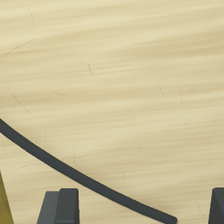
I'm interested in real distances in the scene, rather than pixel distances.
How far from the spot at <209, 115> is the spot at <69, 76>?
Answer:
91 mm.
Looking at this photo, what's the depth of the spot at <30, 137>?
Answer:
249 mm.
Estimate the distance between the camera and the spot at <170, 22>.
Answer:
219 mm.
